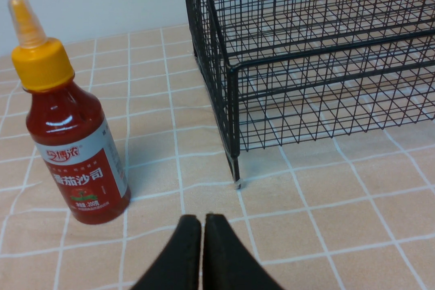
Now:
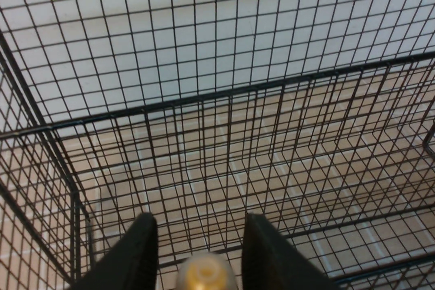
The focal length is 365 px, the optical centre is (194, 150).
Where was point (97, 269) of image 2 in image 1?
on the gripper
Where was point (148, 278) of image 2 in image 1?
on the gripper
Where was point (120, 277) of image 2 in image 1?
on the gripper
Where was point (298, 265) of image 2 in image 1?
on the gripper
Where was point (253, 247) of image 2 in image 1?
on the gripper
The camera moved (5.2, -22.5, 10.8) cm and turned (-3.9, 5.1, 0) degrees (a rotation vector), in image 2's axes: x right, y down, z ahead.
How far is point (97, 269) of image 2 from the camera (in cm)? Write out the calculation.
Same point in image 1: it moves with the camera, so can't triangulate
Depth ~ 8.2 cm
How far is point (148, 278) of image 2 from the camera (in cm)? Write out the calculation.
Same point in image 1: it moves with the camera, so can't triangulate
Depth ~ 9.6 cm
